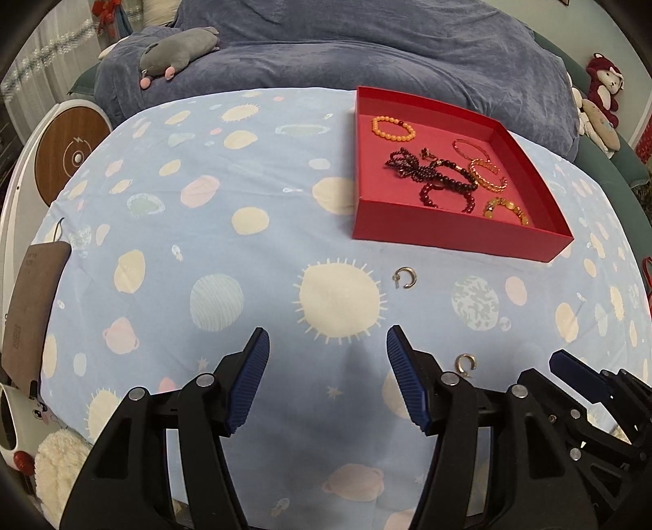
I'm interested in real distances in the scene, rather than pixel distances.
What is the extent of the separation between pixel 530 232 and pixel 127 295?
1.205 ft

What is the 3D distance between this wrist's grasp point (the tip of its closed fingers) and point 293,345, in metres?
0.046

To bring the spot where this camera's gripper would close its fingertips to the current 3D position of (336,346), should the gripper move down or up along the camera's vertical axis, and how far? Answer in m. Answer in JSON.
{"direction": "down", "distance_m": 0.021}

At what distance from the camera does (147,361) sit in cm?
14.8

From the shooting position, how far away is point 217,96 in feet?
1.247

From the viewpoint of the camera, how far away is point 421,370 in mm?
83

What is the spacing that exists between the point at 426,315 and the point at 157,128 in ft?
1.628

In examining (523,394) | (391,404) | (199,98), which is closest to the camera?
(523,394)

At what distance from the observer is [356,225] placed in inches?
7.62

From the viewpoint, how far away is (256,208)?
0.734ft

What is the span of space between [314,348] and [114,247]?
23.5 cm

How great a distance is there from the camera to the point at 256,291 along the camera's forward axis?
7.22 inches

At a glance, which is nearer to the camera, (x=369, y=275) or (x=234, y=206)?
(x=369, y=275)

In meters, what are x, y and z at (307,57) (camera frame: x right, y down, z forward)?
(-0.067, -0.731, 0.658)

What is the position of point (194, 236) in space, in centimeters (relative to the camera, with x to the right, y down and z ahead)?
(-12.1, -2.6, 20.7)

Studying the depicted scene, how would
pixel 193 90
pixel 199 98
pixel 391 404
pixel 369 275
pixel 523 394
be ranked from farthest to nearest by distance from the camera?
pixel 193 90, pixel 199 98, pixel 369 275, pixel 391 404, pixel 523 394

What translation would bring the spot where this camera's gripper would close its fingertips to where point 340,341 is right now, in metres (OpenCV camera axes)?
(0.010, 0.018, 0.037)

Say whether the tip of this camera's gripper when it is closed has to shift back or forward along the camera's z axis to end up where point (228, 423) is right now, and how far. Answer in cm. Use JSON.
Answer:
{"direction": "back", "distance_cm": 6.9}

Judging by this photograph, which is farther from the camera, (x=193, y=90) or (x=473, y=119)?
(x=193, y=90)

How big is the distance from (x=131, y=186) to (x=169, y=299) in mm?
199

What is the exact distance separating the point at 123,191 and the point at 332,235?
0.942ft

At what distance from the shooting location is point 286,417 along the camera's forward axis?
0.458 ft

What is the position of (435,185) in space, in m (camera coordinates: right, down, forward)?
(0.117, -0.086, 0.244)

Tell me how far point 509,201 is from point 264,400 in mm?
327

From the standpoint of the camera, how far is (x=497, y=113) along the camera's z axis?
0.646 metres

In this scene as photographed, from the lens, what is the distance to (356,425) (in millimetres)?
139

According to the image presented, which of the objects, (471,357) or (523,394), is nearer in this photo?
(523,394)
